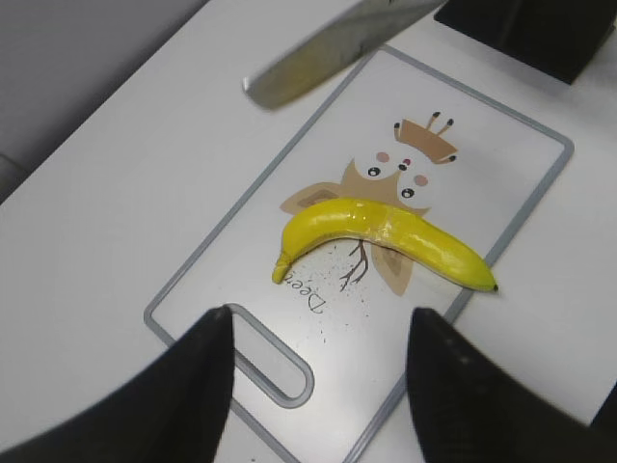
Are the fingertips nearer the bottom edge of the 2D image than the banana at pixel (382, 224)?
Yes.
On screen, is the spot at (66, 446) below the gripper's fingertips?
Yes.
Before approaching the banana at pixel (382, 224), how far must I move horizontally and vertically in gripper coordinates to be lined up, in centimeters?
You'd move 5.6 cm right and 7.2 cm down.
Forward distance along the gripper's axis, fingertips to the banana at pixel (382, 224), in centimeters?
Something like 26.8 cm.
